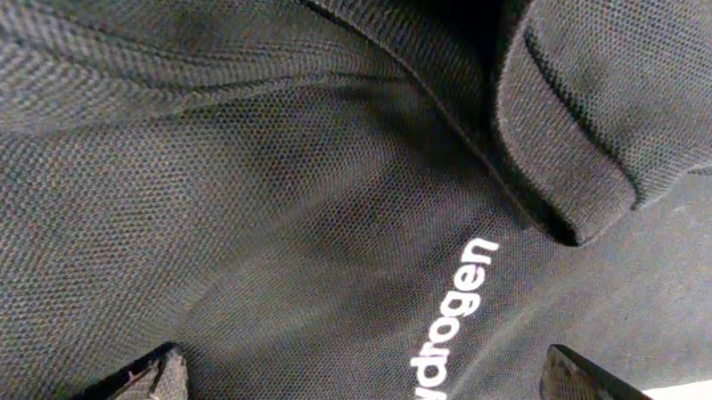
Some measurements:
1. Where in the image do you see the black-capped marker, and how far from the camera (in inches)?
Not in frame
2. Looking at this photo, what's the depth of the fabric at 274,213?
Approx. 3.6 inches
